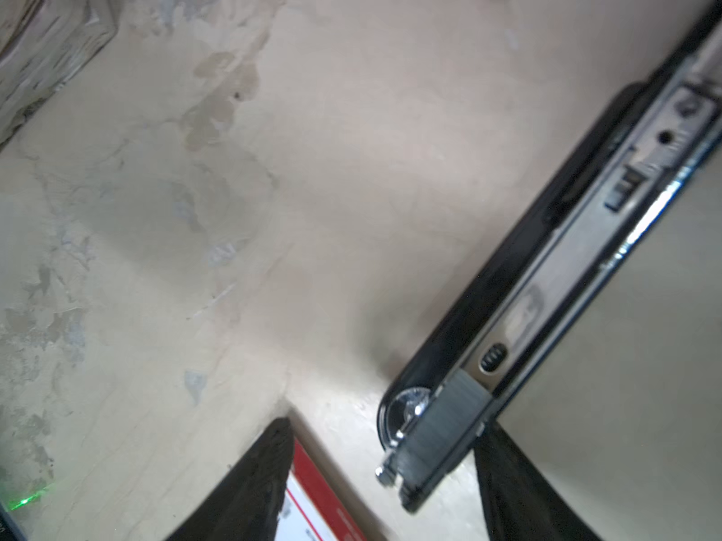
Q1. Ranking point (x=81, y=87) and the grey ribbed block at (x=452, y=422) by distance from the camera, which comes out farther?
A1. point (x=81, y=87)

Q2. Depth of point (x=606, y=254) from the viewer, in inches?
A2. ~3.0 in

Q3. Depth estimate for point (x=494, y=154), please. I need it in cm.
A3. ~11.3 cm

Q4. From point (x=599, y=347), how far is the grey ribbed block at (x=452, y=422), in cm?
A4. ~6.0 cm

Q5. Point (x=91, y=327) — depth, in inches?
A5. ~8.3 in

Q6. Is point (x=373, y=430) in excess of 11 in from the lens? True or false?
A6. false

